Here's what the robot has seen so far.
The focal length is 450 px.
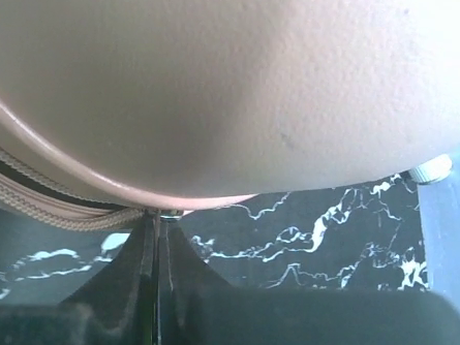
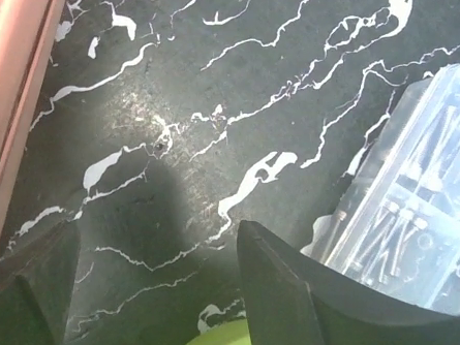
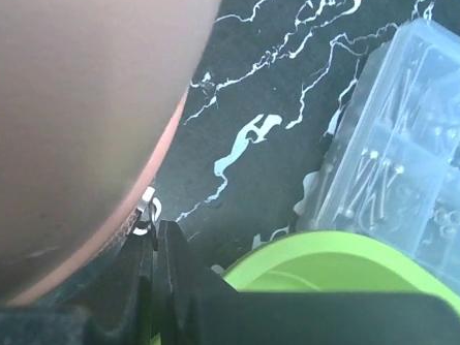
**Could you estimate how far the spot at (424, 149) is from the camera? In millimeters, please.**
276

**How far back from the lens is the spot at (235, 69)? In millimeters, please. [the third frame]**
264

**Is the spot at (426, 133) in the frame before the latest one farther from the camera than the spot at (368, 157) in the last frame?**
No.

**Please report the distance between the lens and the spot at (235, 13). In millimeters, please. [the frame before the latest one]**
242

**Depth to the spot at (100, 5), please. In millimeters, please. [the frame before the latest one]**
226

